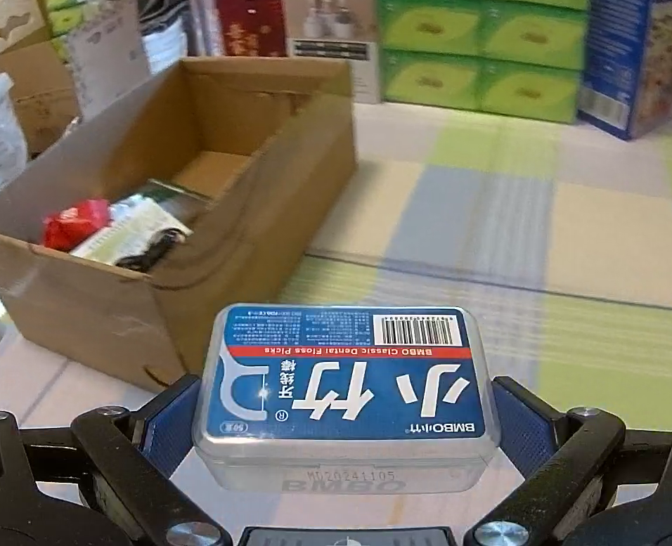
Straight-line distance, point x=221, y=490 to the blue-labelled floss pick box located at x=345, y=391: twenty centimetres.
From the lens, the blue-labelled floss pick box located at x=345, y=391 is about thirteen centimetres away.
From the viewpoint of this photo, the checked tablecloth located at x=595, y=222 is forty-eight centimetres away.
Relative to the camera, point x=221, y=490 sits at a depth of twenty-nine centimetres.
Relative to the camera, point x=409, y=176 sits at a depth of fifty-six centimetres.
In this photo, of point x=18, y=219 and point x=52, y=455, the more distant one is point x=18, y=219.
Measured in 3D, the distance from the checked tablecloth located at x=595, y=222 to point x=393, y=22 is thirty-five centimetres.
